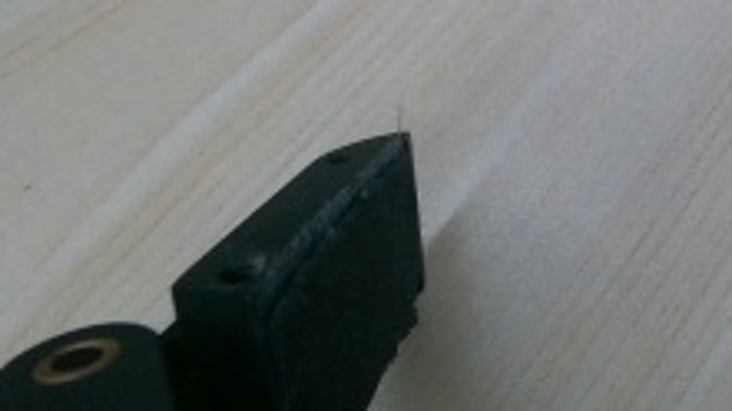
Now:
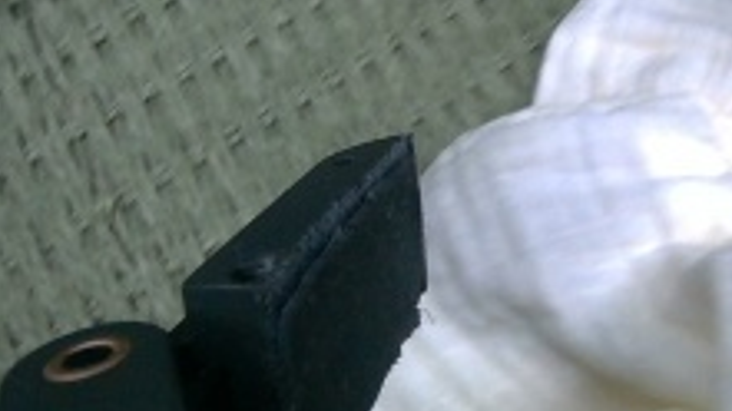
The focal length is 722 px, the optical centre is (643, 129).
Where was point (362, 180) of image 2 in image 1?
on the gripper
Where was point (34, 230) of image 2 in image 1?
out of view
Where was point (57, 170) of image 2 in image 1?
out of view
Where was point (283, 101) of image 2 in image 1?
out of view
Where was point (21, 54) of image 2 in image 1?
out of view
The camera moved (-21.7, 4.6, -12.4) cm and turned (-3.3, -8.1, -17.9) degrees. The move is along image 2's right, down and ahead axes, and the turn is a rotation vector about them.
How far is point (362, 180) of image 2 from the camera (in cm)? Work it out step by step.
Same point in image 1: it moves with the camera, so can't triangulate
Depth: about 8.1 cm
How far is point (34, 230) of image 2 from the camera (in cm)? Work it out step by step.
Same point in image 1: out of view, so can't triangulate
Depth: about 19.6 cm
